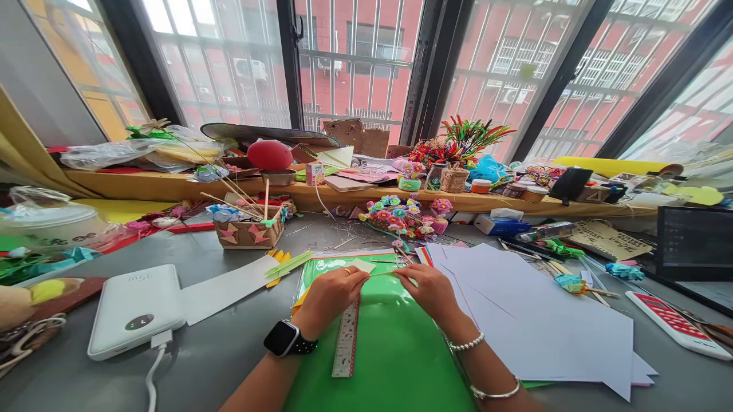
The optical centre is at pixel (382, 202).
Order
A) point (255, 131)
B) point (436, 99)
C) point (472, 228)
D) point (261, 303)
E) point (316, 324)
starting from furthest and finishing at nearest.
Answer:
point (436, 99), point (255, 131), point (472, 228), point (261, 303), point (316, 324)

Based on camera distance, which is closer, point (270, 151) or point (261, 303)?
point (261, 303)

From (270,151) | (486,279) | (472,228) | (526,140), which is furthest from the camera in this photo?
(526,140)

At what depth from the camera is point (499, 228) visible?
60.0 centimetres

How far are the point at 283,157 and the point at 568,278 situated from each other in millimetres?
818

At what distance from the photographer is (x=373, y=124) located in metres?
1.129

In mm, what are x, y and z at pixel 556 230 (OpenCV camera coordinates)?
(653, 139, 682)

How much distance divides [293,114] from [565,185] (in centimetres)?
132.1

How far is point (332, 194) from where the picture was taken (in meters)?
0.563

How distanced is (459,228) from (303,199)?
56.0 centimetres

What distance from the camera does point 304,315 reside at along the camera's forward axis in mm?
230

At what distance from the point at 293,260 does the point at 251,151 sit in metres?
0.418

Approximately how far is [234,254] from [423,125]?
44.89 inches

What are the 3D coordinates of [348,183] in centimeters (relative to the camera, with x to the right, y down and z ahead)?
(-10.7, -8.1, 57.3)

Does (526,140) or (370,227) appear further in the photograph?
(526,140)

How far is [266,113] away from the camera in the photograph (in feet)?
3.464

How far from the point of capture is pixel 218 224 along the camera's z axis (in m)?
0.356

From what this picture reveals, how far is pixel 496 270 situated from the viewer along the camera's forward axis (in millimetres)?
423

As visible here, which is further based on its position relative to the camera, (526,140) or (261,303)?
(526,140)

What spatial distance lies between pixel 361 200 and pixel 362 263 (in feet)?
0.851

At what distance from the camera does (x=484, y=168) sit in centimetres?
74.6

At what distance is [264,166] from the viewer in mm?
542

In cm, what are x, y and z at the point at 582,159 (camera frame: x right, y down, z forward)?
(127.0, -36.6, 115.1)
